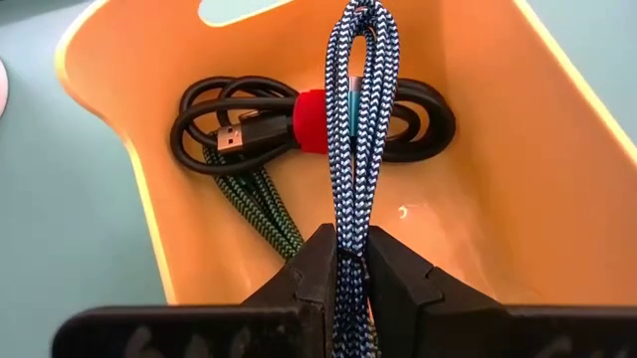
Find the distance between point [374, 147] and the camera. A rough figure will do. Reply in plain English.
Looking through the camera, point [374, 147] is about 4 in away.
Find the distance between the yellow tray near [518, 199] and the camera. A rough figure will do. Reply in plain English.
Looking through the camera, the yellow tray near [518, 199] is about 5 in away.
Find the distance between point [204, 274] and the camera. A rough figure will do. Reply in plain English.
Looking through the camera, point [204, 274] is about 5 in away.
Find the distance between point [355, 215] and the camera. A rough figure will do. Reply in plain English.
Looking through the camera, point [355, 215] is about 4 in away.
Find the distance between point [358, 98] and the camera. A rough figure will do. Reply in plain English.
Looking through the camera, point [358, 98] is about 4 in away.
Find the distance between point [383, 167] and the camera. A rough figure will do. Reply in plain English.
Looking through the camera, point [383, 167] is about 7 in away.
